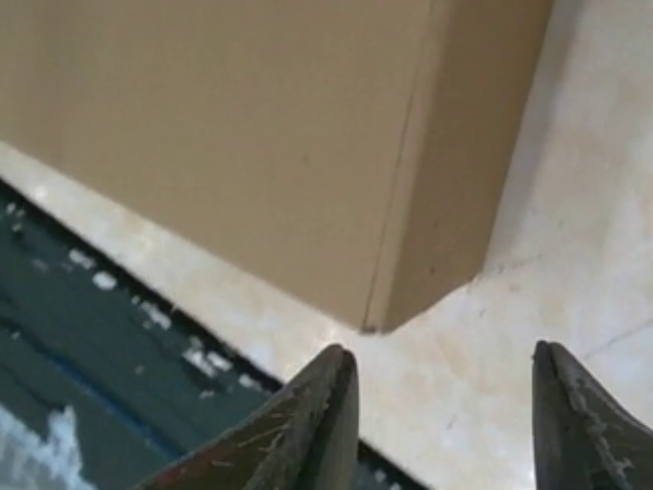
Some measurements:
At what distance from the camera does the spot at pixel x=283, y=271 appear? Roughly 0.250 metres.
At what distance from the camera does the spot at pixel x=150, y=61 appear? Roughly 0.259 metres.
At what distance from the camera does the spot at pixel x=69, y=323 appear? Roughly 0.426 metres.
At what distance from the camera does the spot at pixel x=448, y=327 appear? Roughly 0.298 metres.
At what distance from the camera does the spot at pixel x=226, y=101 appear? Roughly 0.245 metres.
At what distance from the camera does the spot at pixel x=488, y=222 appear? Roughly 0.270 metres.
